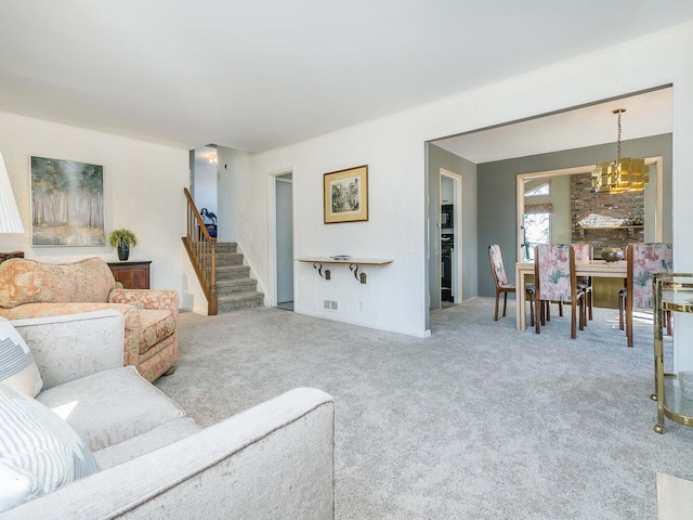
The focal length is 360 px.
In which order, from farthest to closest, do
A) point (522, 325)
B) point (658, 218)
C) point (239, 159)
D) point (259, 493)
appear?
1. point (239, 159)
2. point (658, 218)
3. point (522, 325)
4. point (259, 493)

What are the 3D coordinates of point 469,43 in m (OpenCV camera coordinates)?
(0.90, -1.57, 2.63)

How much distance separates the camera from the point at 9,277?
226cm

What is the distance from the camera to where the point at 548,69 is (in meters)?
2.97

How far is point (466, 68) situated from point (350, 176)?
186 centimetres

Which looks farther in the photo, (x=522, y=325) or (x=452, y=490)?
(x=522, y=325)

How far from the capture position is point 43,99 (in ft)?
11.7

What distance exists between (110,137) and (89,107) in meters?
1.06

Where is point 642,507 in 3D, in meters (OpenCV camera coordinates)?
(1.12, 0.94, 1.37)

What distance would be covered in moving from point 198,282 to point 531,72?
15.7 feet

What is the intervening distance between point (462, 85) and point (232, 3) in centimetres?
208

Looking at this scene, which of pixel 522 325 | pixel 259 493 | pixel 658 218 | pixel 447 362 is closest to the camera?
pixel 259 493

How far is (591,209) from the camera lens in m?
8.30

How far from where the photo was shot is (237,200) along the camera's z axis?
6285mm

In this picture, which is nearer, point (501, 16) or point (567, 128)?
point (501, 16)

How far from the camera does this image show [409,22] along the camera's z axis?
237cm

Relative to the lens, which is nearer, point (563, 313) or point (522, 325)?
point (522, 325)

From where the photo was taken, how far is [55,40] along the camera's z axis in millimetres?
2531

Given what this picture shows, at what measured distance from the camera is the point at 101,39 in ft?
8.27

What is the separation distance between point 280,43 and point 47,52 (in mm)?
1763

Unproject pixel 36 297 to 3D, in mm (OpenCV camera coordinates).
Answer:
(-1984, 239, 2307)

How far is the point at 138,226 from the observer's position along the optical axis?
506cm

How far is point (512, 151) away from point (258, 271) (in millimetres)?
4550
